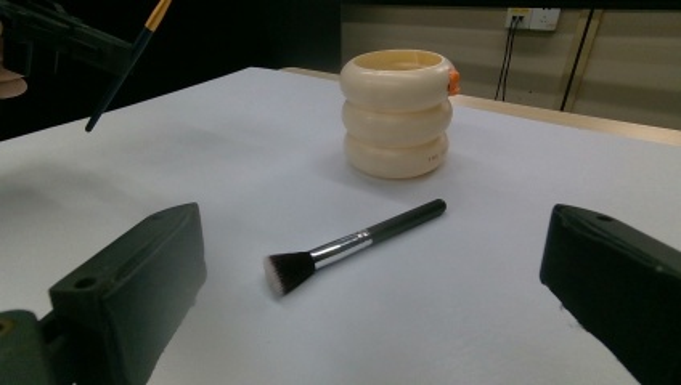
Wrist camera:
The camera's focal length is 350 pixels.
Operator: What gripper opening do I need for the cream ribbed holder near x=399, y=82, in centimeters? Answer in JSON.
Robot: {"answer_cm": 9.6}
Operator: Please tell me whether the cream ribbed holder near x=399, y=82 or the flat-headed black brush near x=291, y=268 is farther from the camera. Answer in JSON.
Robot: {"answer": "cream ribbed holder"}
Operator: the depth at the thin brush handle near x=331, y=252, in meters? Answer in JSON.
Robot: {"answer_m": 0.235}
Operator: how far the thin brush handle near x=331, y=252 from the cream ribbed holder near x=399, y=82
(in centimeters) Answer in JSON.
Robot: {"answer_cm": 14.2}
